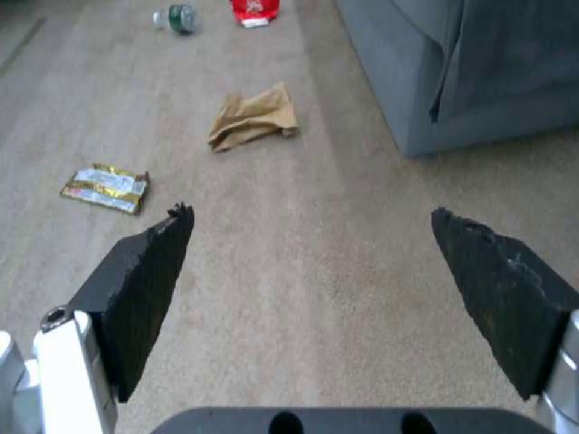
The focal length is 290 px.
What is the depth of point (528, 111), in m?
0.484
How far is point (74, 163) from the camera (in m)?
0.651
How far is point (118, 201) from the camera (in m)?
0.564
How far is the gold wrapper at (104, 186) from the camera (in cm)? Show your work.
True size ≈ 7.5 cm
Opposite edges: (100, 204), (110, 166)
Apparent size = √((110 − 100)² + (204 − 166)²) = 39 px
Depth = focal length × true size / apparent size = 290 × 7.5 / 39 = 55.8 cm
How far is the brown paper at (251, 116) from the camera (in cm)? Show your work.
True size ≈ 16.2 cm
Opposite edges: (213, 126), (292, 107)
Apparent size = √((292 − 213)² + (126 − 107)²) = 81 px
Depth = focal length × true size / apparent size = 290 × 16.2 / 81 = 58.0 cm
